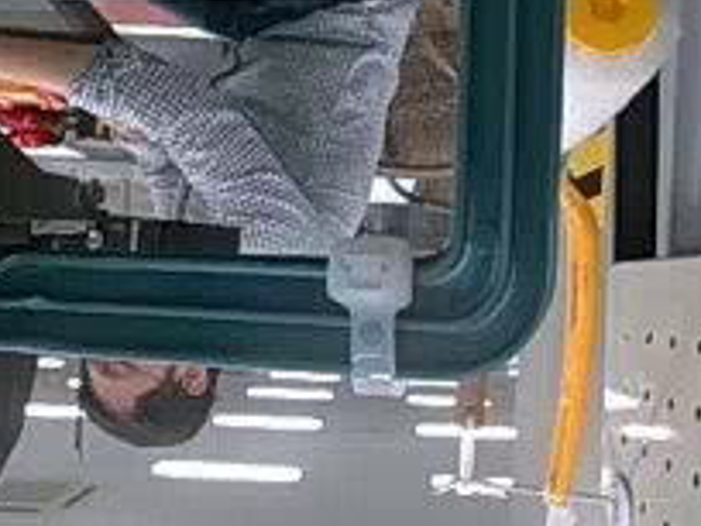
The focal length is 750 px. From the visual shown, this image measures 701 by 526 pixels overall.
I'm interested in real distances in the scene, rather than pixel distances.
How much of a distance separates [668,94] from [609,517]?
0.249m

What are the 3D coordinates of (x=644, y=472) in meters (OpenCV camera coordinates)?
(0.150, 0.107, 0.372)

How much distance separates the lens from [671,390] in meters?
0.346

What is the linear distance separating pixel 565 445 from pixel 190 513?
12.603 feet

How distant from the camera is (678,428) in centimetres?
33.5

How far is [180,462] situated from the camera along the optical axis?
4.050 metres

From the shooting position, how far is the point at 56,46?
0.913 m

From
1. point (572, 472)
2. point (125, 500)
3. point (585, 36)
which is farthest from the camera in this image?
point (125, 500)

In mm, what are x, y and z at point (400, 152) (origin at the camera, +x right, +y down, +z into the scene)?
(132, -286, 1939)

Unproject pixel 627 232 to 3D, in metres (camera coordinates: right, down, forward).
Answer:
(0.165, -0.018, 0.436)

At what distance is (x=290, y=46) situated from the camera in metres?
1.254

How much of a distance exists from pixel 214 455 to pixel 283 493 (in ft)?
1.563

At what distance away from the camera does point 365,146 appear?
4.108 ft

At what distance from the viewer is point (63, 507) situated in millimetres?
3871

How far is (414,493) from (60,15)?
3.361 meters

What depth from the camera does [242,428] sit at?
4210mm

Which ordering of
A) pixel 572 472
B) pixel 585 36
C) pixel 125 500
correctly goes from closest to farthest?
1. pixel 585 36
2. pixel 572 472
3. pixel 125 500

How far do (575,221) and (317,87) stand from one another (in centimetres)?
103.2

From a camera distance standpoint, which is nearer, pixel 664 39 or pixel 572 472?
pixel 664 39

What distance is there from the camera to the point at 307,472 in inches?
155.23

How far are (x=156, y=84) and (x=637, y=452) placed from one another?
0.758 metres

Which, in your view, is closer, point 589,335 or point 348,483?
point 589,335
